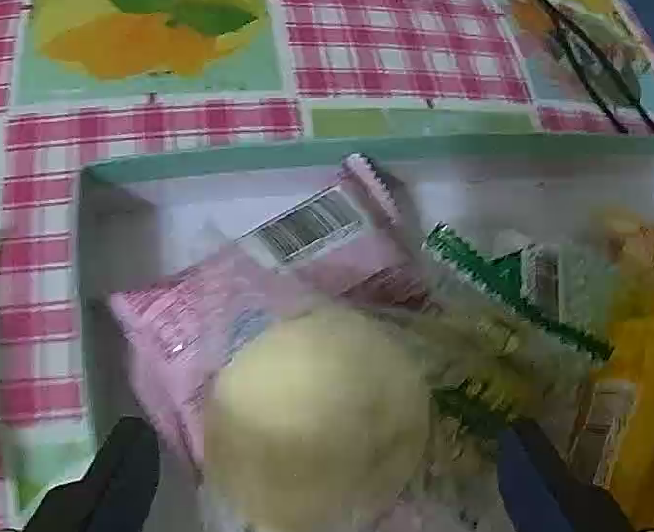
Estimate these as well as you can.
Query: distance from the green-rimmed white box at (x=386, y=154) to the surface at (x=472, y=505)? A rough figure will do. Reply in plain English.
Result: 13 centimeters
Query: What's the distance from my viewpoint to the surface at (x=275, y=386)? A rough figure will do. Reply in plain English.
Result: The depth is 12 centimeters.
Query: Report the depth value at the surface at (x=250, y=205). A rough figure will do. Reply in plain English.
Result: Roughly 21 centimeters from the viewpoint.
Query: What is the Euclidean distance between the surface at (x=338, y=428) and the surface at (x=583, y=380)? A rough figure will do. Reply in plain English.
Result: Estimated: 9 centimeters.
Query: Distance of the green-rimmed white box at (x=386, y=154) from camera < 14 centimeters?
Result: No
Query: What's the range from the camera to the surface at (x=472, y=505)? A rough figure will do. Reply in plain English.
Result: It's about 19 centimeters away.
